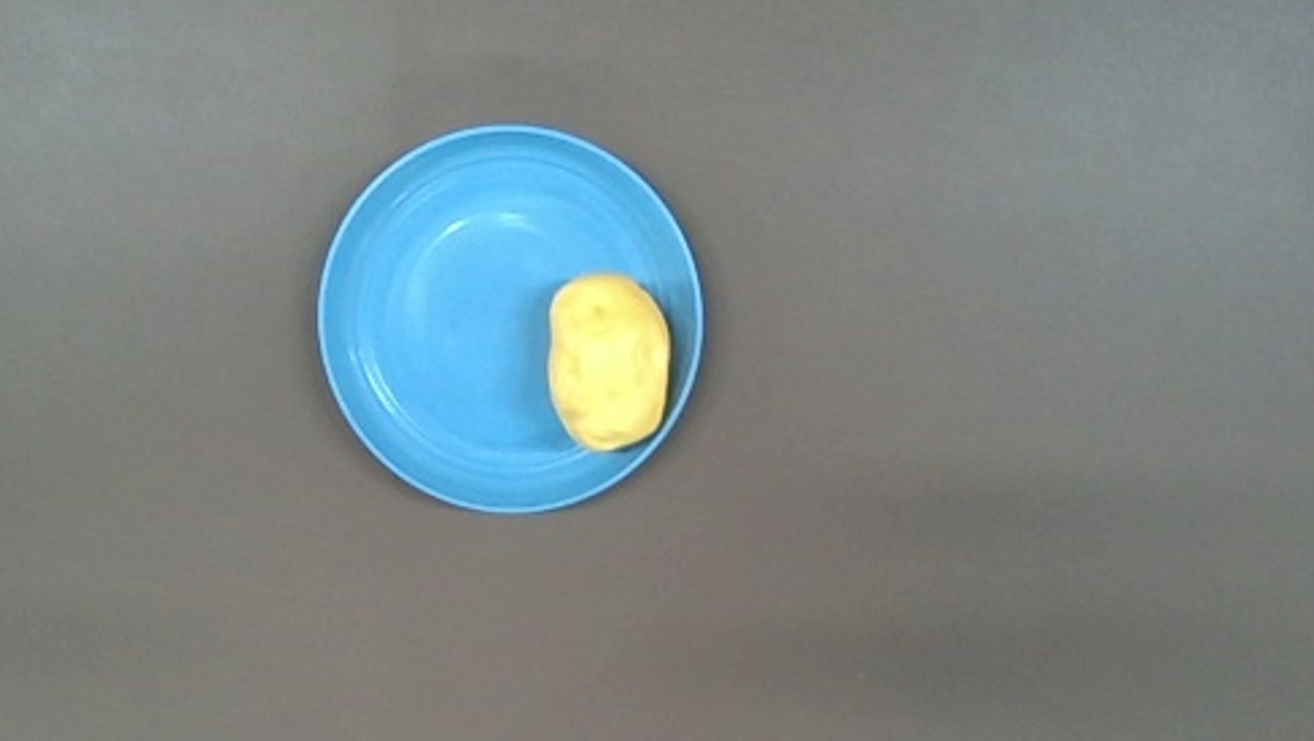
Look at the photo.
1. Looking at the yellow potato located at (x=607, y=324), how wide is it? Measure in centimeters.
6.0 centimeters or so.
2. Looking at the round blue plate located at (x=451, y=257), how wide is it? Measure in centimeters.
20.2 centimeters or so.
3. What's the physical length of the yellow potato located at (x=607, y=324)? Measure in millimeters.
About 88 millimeters, I think.
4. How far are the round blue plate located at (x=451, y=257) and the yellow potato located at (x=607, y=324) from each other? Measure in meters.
Around 0.100 meters, point to point.
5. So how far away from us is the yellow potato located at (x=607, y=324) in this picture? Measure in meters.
0.517 meters.
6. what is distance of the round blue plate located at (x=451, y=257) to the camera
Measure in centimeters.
55.6 centimeters from the camera.
